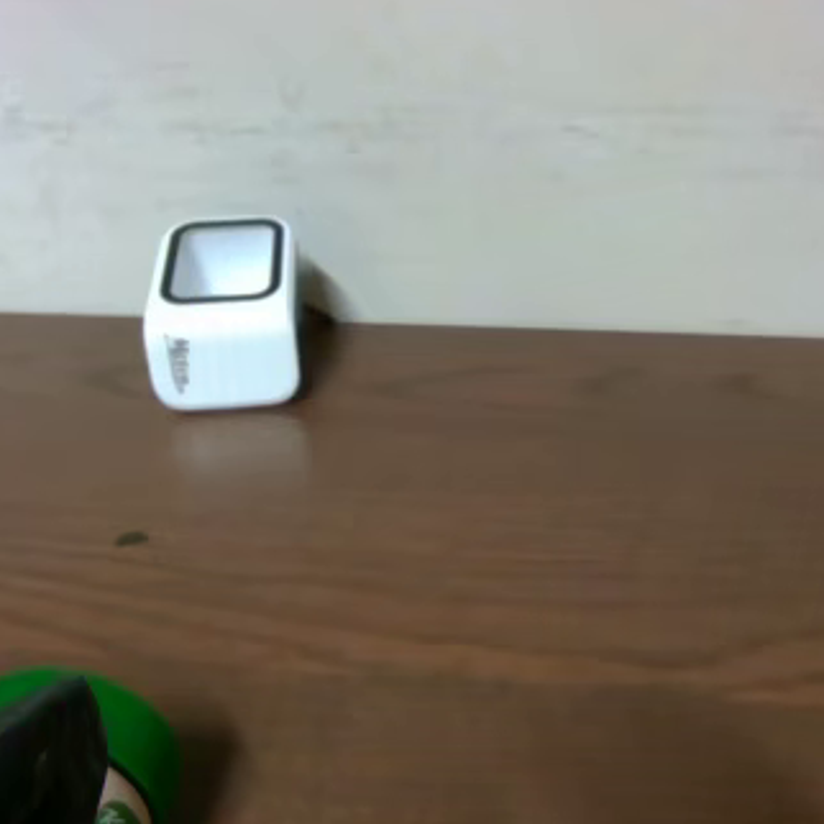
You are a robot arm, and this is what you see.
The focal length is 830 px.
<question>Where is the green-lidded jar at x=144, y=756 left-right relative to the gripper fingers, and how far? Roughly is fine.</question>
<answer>left: 109 millimeters</answer>
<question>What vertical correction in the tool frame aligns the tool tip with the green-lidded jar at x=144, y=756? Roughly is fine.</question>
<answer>down: 114 millimeters</answer>
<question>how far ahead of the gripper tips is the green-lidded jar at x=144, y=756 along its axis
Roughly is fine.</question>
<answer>roughly 112 millimeters</answer>
